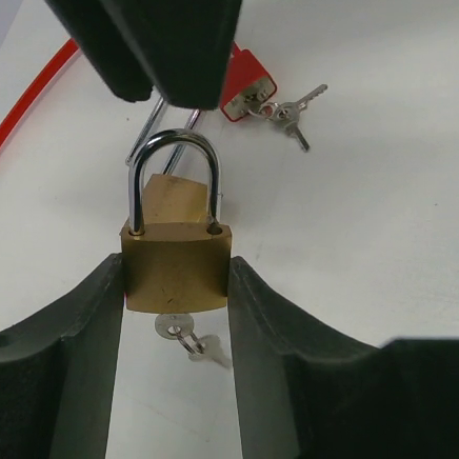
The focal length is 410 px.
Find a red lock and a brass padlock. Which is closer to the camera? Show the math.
Red lock: at (251, 85), depth ≈ 23.0 cm
Brass padlock: at (176, 258), depth ≈ 13.4 cm
Comparison: 13.4 < 23.0
Closer: brass padlock
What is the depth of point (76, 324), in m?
0.084
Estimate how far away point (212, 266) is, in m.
0.137
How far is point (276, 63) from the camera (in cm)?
24.7
